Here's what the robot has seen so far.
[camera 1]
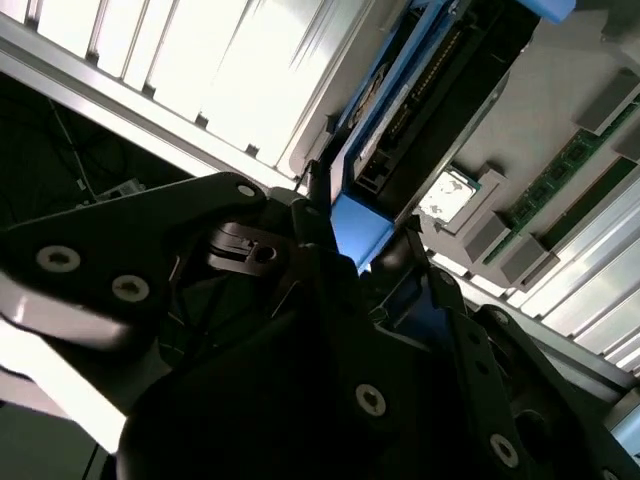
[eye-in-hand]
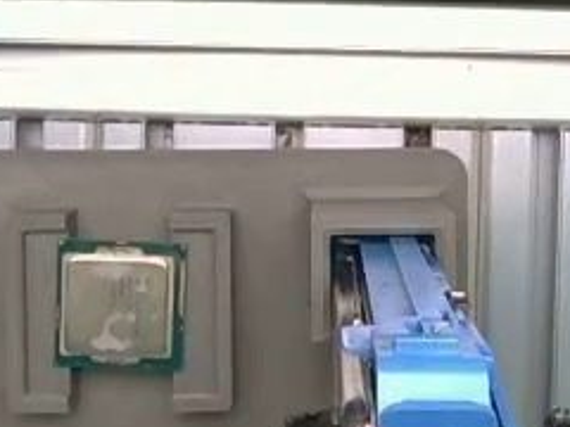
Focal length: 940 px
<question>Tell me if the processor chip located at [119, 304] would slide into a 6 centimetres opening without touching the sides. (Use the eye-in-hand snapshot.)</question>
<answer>yep</answer>
